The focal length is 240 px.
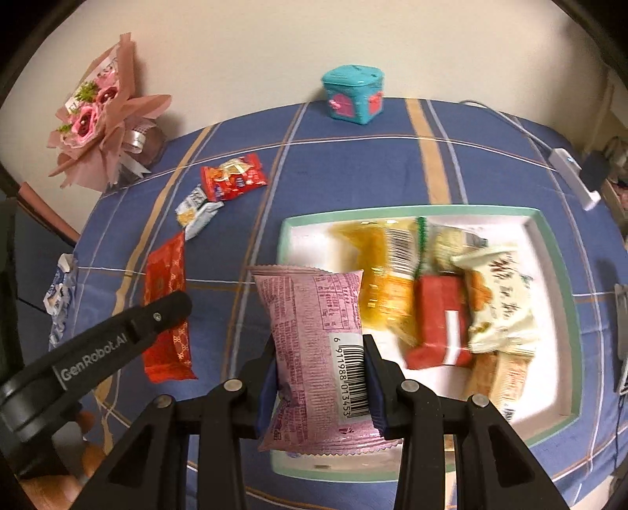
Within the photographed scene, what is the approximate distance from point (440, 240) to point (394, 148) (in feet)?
0.541

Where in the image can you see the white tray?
(557,251)

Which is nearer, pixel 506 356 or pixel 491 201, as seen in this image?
pixel 506 356

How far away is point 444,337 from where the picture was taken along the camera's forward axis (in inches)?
6.31

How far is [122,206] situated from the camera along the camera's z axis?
39.6 cm

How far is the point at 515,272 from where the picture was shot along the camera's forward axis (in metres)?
0.147

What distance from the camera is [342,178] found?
0.275m

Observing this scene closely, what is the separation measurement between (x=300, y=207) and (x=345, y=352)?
0.682ft

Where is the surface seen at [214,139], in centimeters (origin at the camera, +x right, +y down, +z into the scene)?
(-20.6, -27.3, 39.5)

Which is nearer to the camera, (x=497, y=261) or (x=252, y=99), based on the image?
(x=497, y=261)

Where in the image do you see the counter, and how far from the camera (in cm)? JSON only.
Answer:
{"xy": [353, 165], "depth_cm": 28.1}

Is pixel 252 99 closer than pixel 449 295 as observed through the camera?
No

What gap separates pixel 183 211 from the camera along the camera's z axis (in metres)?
0.284

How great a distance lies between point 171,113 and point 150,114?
0.148 meters

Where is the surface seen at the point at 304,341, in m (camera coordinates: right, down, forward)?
(-0.005, 0.027, 0.097)

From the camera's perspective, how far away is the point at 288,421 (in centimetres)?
8.6

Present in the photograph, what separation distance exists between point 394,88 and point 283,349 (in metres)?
0.474

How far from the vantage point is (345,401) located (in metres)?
0.087

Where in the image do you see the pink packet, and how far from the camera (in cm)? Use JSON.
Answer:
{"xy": [314, 353], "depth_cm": 9.4}

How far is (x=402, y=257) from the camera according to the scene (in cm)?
17.1
